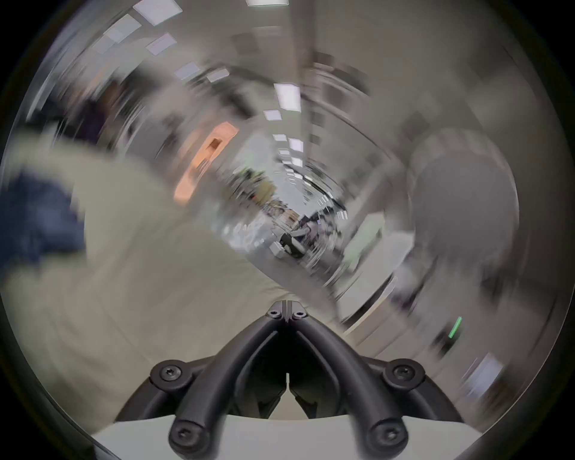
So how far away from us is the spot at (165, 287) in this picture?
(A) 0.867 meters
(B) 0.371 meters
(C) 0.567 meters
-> (B) 0.371 meters
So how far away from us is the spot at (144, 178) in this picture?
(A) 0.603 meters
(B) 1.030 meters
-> (A) 0.603 meters
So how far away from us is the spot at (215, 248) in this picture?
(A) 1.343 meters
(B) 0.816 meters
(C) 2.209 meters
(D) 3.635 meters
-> (B) 0.816 meters
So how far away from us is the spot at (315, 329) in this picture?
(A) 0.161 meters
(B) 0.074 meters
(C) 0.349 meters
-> (B) 0.074 meters
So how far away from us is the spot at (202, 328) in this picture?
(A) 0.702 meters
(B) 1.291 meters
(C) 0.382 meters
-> (C) 0.382 meters
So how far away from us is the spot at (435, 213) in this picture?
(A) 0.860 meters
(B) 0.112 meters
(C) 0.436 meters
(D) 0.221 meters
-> (A) 0.860 meters
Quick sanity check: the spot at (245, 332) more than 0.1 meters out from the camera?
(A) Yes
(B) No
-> (B) No
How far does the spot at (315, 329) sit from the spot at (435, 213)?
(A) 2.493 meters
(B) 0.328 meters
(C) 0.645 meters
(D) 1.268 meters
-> (D) 1.268 meters
